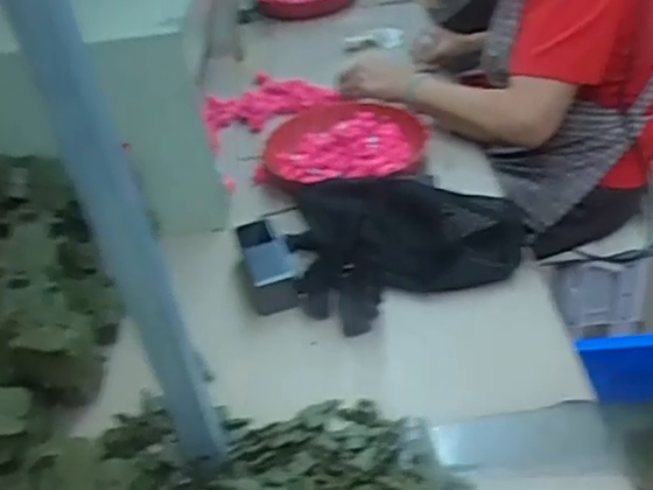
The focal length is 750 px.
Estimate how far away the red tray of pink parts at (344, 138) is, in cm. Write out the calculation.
Endpoints: (263, 150), (428, 131)
Physical size ≈ 25.9 cm
Size in the image = √((428 − 263)² + (150 − 131)²) = 166 px
Distance = focal length × physical size ÷ size in the image = 750 × 25.9 ÷ 166 = 117.0 cm
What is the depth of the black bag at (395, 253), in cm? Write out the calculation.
Endpoints: (310, 240), (526, 240)
Physical size ≈ 26.3 cm
Size in the image = 526 − 310 = 216 px
Distance = focal length × physical size ÷ size in the image = 750 × 26.3 ÷ 216 = 91.3 cm
